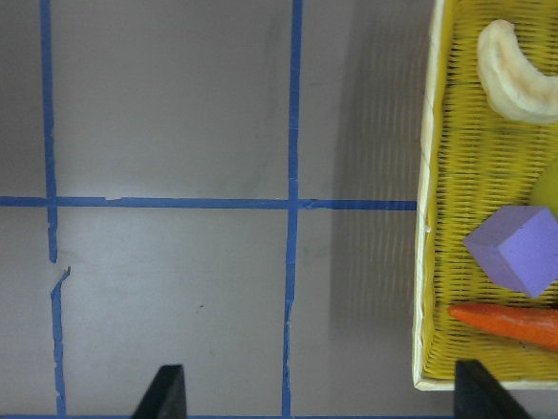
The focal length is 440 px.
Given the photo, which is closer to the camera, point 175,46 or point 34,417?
point 175,46

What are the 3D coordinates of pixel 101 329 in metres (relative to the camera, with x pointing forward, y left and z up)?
(0.471, 0.188, -0.127)

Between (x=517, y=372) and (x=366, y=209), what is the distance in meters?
0.209

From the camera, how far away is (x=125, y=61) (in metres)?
0.434

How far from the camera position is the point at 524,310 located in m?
0.443

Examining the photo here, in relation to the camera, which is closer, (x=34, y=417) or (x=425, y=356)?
(x=425, y=356)

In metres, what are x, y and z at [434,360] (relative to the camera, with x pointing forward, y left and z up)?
(0.421, -0.148, -0.144)

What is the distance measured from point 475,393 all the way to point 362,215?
0.333 metres

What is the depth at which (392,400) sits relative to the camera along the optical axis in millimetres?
484

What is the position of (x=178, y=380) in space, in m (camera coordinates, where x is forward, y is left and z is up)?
(0.137, 0.031, -0.053)

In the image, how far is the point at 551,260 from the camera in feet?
1.290

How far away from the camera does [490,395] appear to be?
0.394ft

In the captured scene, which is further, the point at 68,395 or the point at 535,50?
the point at 68,395

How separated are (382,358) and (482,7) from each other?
1.204 ft

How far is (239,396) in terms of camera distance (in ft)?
1.579

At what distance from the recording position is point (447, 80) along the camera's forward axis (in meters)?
0.435

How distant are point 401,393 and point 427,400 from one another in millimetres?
30

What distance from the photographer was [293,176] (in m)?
0.451

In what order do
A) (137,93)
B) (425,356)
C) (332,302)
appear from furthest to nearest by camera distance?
1. (332,302)
2. (137,93)
3. (425,356)

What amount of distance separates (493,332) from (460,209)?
0.127 metres

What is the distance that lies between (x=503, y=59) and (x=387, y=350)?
0.308 m

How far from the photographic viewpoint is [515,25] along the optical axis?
0.429 meters

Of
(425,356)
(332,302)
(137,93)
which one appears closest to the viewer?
(425,356)
